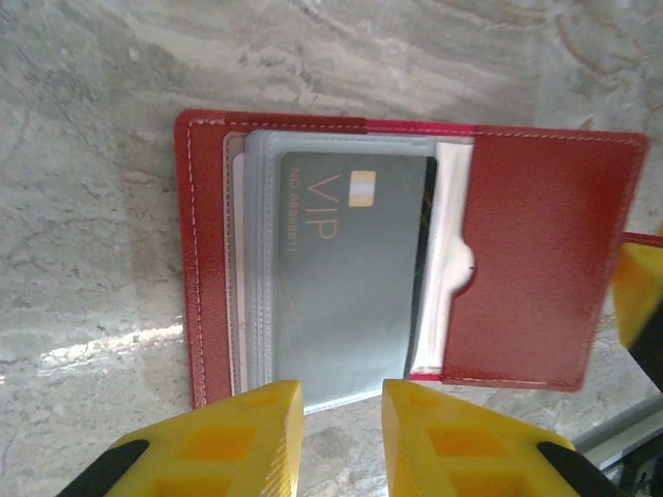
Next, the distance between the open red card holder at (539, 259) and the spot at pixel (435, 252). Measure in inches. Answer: 1.6 inches
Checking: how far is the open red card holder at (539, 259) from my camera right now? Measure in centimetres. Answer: 14.9 centimetres
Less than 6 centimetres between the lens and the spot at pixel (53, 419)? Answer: no
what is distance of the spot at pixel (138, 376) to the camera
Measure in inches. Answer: 4.9 inches
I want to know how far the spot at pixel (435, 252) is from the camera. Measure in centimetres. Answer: 14.1 centimetres
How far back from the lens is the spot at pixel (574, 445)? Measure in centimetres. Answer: 27.1 centimetres
